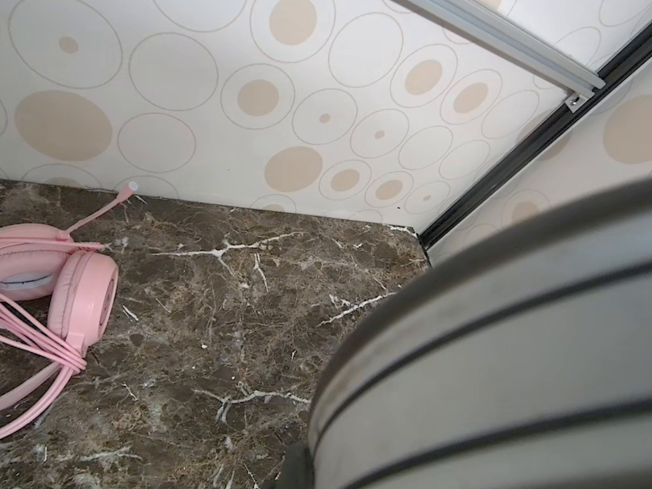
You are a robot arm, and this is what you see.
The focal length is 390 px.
Q: what depth is the surface at <287, 33> at
(Unit: inches)
A: 18.8
Q: Who's farther from the camera here, the surface at <314, 357> or the surface at <142, 64>?
A: surface at <314, 357>
Q: Is the surface at <92, 161> or is the surface at <365, 244> the farther one from the camera?
A: surface at <365, 244>
